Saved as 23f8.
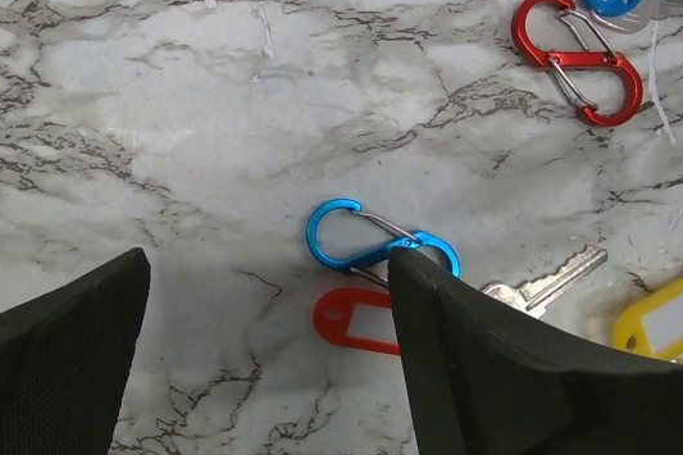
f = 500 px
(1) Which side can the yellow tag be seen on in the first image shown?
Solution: right
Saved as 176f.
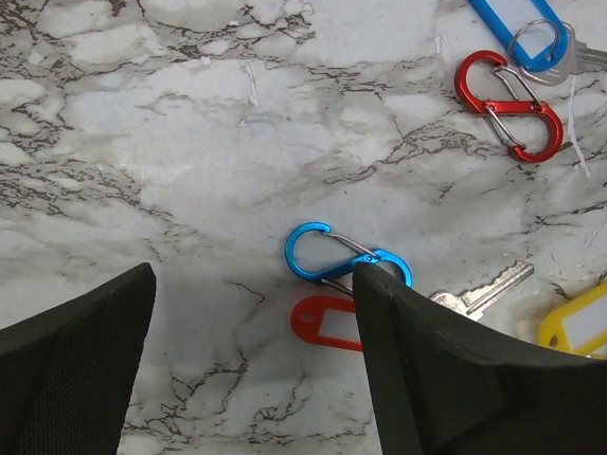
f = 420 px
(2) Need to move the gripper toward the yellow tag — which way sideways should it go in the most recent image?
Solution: right
